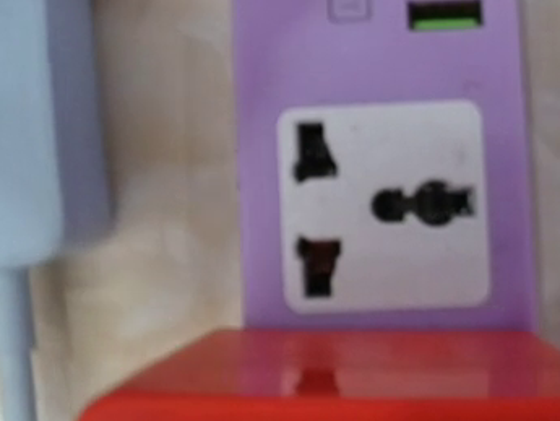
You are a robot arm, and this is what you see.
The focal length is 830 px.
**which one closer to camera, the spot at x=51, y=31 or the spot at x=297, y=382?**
The spot at x=297, y=382 is closer to the camera.

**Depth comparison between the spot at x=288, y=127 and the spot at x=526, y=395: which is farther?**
I'd go with the spot at x=288, y=127.

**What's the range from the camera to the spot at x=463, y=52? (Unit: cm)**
Looks like 13.3 cm.

